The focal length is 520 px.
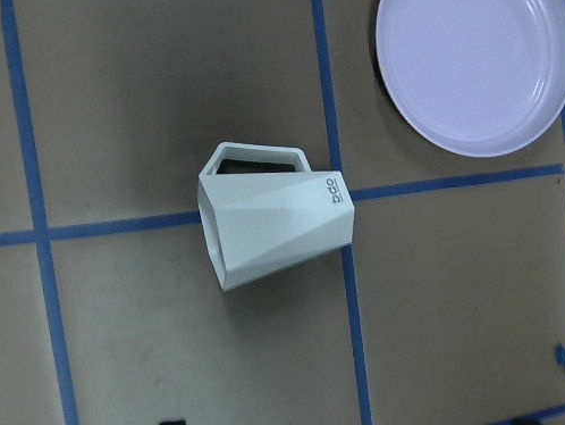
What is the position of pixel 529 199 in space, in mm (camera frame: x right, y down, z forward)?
(239, -13, 496)

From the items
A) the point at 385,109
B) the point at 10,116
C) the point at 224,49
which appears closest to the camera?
the point at 10,116

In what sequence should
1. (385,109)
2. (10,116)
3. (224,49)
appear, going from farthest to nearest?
(385,109)
(224,49)
(10,116)

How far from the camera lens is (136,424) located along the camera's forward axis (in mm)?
424

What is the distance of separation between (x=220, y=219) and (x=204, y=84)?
13.0 cm

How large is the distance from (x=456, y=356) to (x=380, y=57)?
28.1 cm

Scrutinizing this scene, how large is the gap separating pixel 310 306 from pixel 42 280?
0.701 ft

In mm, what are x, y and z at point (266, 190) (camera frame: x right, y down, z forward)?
(-12, -16, 380)

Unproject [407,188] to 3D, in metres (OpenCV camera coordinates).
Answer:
(0.113, -0.022, 0.470)

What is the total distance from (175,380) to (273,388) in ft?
0.273

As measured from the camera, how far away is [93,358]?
41.7cm

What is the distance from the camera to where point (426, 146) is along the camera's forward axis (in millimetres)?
473

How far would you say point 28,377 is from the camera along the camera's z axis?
40.8 centimetres

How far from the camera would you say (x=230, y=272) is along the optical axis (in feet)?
1.212

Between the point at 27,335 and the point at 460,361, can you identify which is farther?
the point at 460,361

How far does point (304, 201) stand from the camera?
38.4cm

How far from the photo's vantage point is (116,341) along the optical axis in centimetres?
42.0

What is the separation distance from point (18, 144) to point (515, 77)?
0.429 meters

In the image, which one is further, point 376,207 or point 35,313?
point 376,207

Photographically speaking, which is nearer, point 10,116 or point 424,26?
point 10,116

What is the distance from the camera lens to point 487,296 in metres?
0.489

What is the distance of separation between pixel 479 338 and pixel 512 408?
0.082 m

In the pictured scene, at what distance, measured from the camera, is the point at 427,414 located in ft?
1.569
